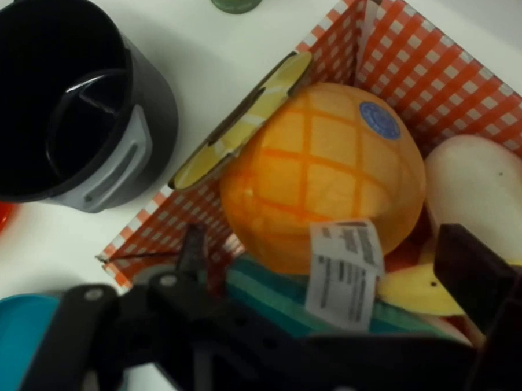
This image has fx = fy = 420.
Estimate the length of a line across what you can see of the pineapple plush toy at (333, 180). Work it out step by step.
Physical span ≈ 8.2 cm
Edge pixels: (257, 257), (398, 116)
Span in the image = sqrt((398 - 257)^2 + (257 - 116)^2) = 199 px
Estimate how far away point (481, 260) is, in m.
0.129
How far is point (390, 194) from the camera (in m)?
0.150
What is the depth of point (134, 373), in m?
0.280
